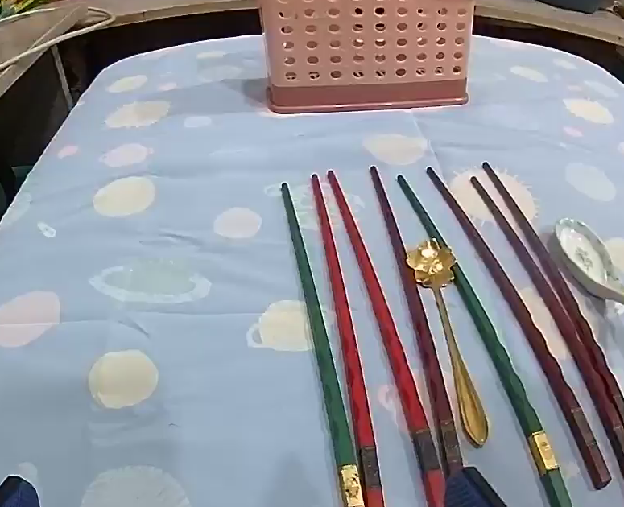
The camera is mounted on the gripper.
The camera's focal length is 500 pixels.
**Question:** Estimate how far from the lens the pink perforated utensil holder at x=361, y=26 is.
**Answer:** About 14.8 inches.

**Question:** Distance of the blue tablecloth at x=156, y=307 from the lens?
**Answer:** About 10.1 inches.

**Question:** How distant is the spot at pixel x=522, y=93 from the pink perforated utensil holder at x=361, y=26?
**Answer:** About 7.7 inches.

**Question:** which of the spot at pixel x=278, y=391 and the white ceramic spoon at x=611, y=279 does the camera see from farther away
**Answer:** The white ceramic spoon at x=611, y=279.

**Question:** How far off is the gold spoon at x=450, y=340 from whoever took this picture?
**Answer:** About 9.5 inches.

